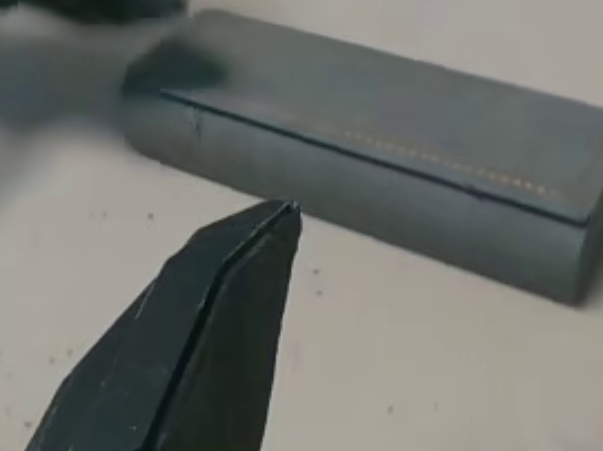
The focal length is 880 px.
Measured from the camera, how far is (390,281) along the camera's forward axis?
0.765 feet

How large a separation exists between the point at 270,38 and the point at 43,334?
0.374 ft

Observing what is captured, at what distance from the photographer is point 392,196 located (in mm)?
235

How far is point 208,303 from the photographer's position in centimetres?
9.8

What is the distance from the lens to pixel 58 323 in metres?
0.236

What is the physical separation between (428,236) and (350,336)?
3.5 centimetres

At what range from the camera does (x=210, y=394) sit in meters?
0.094

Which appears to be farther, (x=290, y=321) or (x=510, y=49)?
(x=510, y=49)

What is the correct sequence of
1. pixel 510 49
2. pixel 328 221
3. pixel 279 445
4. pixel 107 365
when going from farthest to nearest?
pixel 510 49 → pixel 328 221 → pixel 279 445 → pixel 107 365

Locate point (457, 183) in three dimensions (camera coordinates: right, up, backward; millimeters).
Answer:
(40, 11, -222)

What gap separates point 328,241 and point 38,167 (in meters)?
0.098

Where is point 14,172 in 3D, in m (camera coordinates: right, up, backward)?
(-0.087, 0.017, -0.284)

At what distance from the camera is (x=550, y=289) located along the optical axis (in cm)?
21.8

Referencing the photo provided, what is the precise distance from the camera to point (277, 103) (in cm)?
25.5

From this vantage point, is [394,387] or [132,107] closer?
[394,387]

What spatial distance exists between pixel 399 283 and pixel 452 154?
0.037 meters

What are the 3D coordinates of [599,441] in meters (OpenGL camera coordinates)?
(0.066, -0.048, -0.190)

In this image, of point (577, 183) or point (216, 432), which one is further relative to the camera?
point (577, 183)

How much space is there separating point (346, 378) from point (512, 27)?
0.540 feet

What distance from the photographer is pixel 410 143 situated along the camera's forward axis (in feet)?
0.764

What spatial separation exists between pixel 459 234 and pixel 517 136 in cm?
3.1

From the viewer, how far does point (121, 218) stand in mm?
262

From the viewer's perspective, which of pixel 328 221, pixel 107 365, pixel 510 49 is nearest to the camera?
pixel 107 365
